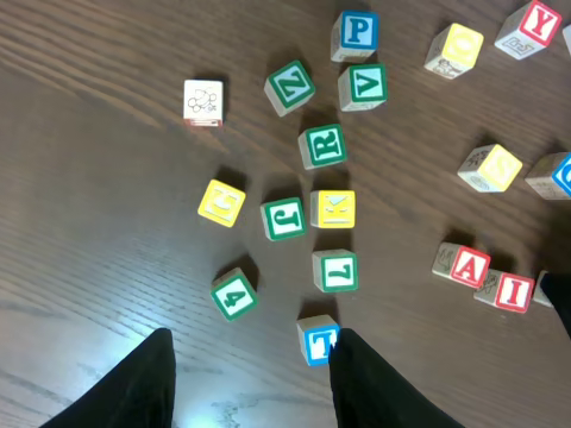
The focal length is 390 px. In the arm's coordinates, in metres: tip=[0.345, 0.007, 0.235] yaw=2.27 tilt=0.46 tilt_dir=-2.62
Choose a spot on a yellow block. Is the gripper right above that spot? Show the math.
Yellow block: at (219, 206)
Spot straight below the gripper: (223, 252)
Gap right in the picture: about -0.004 m
Gap up in the picture: about 0.039 m
Picture right, in the arm's axes = (cos(yaw), sin(yaw)) = (cos(2.27), sin(2.27)) = (-0.644, 0.765)
Picture up, in the arm's axes = (-sin(yaw), cos(yaw)) = (-0.765, -0.644)
Move = gap right * picture right + gap up * picture up = -0.004 * (-0.644, 0.765) + 0.039 * (-0.765, -0.644) = (-0.027, -0.028) m
Target = tip + move = (0.345, 0.007) + (-0.027, -0.028) = (0.318, -0.021) m
Length of the move = sqrt((-0.027)^2 + (-0.028)^2) = 0.039 m
Lined up (within 0.02 m)? 0.039 >= 0.02, so no
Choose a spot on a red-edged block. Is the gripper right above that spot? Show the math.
Red-edged block: at (470, 265)
Spot straight below the gripper: (223, 252)
Gap right in the picture: about 0.206 m
Gap up in the picture: about -0.008 m
Picture right, in the arm's axes = (cos(yaw), sin(yaw)) = (cos(2.27), sin(2.27)) = (-0.644, 0.765)
Picture up, in the arm's axes = (-sin(yaw), cos(yaw)) = (-0.765, -0.644)
Move = gap right * picture right + gap up * picture up = 0.206 * (-0.644, 0.765) + (-0.008) * (-0.765, -0.644) = (-0.127, 0.163) m
Target = tip + move = (0.345, 0.007) + (-0.127, 0.163) = (0.218, 0.170) m
Length of the move = sqrt((-0.127)^2 + 0.163^2) = 0.207 m
Lined up (within 0.02 m)? 0.207 >= 0.02, so no
